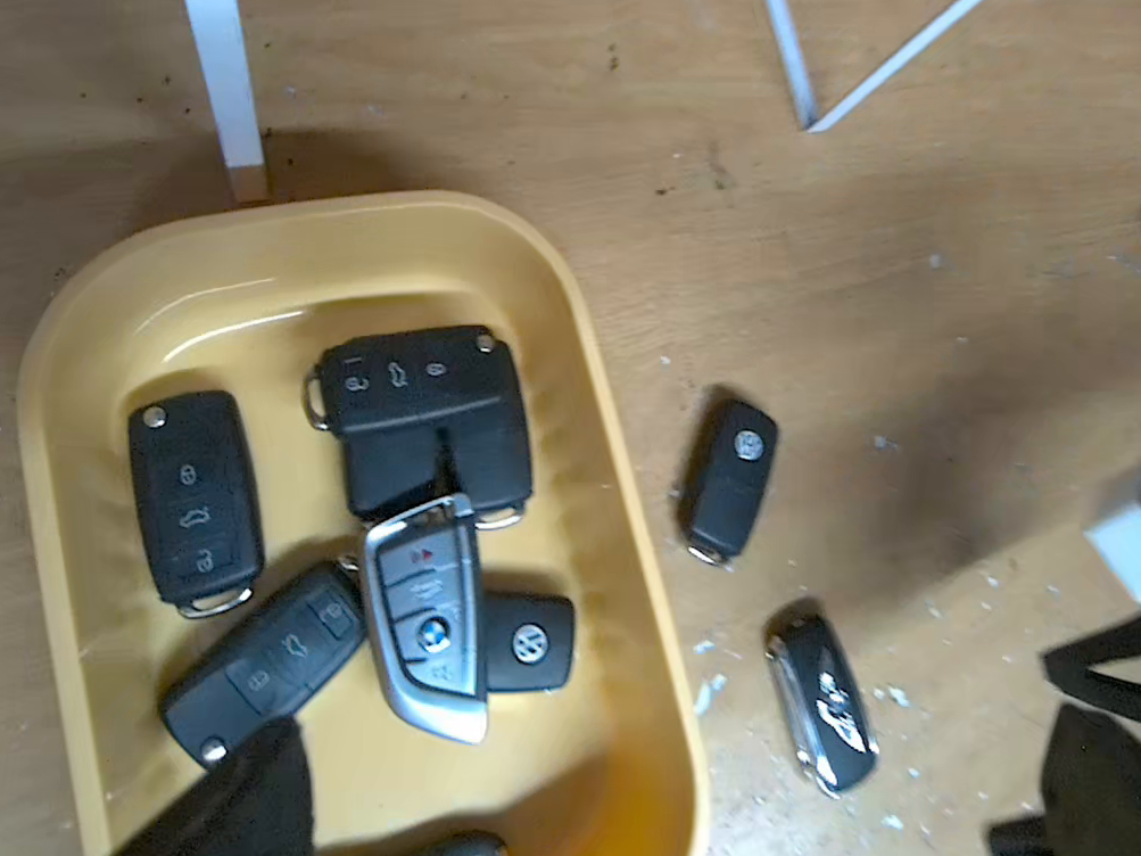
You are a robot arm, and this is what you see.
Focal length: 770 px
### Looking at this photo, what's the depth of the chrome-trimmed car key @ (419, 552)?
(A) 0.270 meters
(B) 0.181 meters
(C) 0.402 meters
A

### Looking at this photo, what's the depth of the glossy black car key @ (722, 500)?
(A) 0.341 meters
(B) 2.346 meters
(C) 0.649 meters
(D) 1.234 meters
A

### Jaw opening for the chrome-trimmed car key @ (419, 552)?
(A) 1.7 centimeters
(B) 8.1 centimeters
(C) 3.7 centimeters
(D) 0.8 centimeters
C

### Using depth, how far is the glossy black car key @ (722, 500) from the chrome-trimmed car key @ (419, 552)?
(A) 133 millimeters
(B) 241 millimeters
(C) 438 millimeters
A

